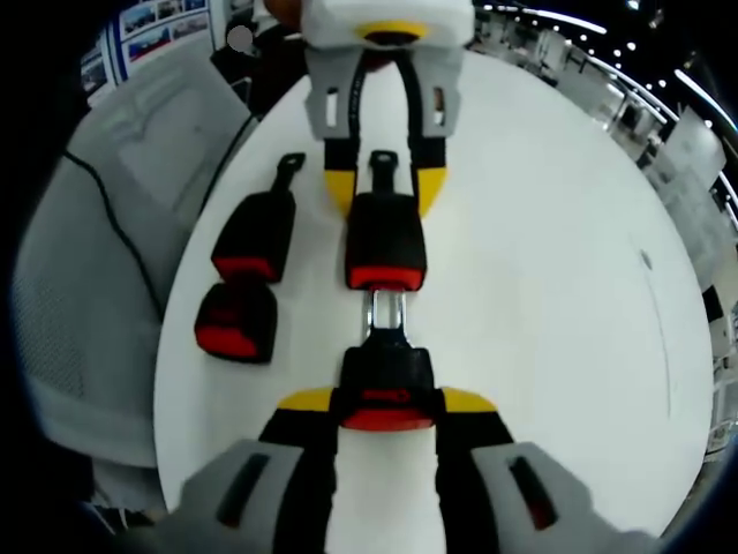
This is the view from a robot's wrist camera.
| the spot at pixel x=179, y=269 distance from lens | 6.5 inches |
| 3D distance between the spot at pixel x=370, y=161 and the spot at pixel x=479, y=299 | 6.5 inches |
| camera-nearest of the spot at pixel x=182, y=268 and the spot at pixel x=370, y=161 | The spot at pixel x=182, y=268 |
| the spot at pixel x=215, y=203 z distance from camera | 7.9 inches |
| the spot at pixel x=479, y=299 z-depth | 6.5 inches |
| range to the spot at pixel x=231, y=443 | 4.4 inches |
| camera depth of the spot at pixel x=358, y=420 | 4.3 inches |
